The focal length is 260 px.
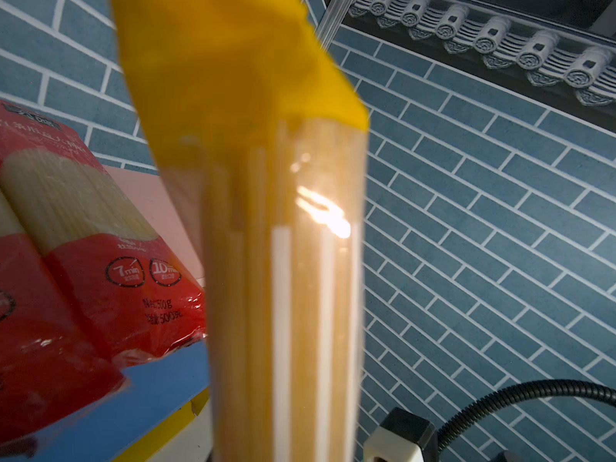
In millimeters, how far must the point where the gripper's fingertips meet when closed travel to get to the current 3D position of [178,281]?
100

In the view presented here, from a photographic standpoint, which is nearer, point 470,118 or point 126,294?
point 126,294

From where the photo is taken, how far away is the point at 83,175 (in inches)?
7.64

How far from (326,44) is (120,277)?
0.722 meters

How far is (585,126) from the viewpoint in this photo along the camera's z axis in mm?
524

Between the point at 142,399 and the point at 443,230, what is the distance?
62.4cm

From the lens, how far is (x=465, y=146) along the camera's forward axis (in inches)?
23.05

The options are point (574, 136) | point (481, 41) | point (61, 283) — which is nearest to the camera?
point (61, 283)

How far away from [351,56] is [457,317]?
0.608 metres

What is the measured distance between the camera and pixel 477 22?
578 mm

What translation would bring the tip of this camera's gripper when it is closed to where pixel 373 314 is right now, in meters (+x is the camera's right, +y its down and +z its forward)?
(0.170, 0.138, 0.564)

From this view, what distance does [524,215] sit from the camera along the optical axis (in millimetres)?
553

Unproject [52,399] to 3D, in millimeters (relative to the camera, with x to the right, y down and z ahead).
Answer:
(-91, 56, 77)

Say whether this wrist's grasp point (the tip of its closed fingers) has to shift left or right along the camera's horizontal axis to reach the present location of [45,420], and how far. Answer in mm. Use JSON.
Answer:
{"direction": "left", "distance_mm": 78}

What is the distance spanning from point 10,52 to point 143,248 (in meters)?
0.308

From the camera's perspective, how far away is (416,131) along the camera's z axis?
0.617 meters

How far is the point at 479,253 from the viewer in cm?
57.8

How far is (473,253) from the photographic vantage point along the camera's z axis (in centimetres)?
58.1

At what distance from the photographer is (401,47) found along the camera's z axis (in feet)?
2.062

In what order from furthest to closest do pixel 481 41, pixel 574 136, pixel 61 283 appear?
1. pixel 481 41
2. pixel 574 136
3. pixel 61 283

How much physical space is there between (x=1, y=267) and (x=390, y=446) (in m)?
0.230

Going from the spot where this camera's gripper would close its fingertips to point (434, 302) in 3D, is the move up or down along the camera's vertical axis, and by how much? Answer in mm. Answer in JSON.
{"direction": "down", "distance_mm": 94}

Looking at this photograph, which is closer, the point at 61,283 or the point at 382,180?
the point at 61,283

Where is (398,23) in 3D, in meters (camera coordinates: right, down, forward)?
(0.190, -0.419, 0.631)

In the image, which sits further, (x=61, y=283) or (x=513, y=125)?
(x=513, y=125)

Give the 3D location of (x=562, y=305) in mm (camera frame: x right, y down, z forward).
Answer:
(469, 133, 537)
